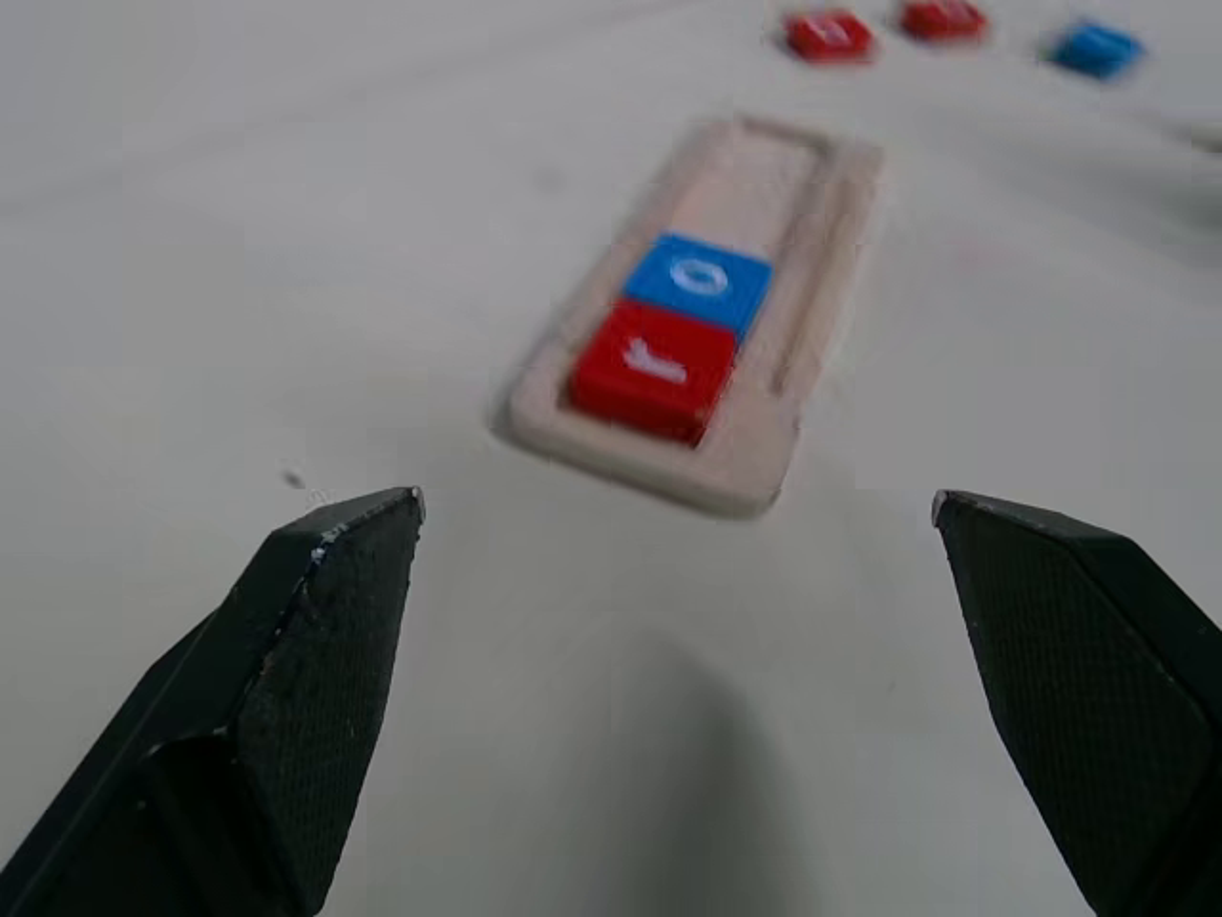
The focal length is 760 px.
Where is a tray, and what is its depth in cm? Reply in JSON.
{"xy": [800, 362], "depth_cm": 17.4}
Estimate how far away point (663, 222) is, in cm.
21.1
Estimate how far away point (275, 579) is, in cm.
6.8
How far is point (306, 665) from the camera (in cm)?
6.8
